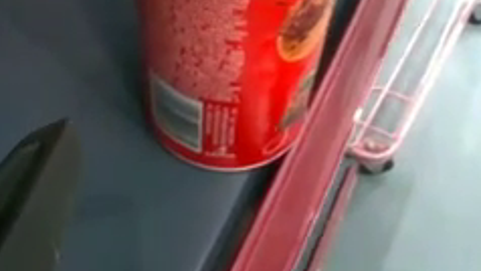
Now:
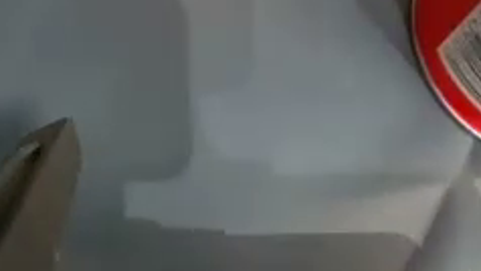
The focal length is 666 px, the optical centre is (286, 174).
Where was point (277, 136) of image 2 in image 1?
hidden
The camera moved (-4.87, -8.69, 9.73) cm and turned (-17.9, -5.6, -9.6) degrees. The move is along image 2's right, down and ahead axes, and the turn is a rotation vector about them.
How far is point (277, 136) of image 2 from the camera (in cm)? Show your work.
In image 1: hidden, so can't triangulate
Depth by eye ≈ 15.3 cm
